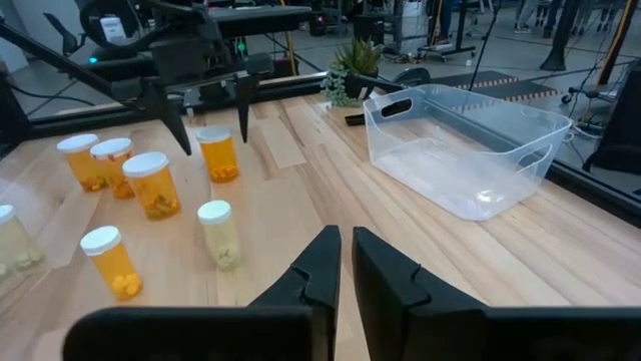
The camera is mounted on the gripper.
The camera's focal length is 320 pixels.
If I poke the right side of the small pale bottle at [214, 211], as seen in the image, does it move closer to the white cap at [101, 240]?
A: no
B: yes
Answer: B
If a detector's box slid from the white cap at [101, 240] onto the small pale bottle at [214, 211] by mistake, did it slide left or right?
A: left
B: right
Answer: B
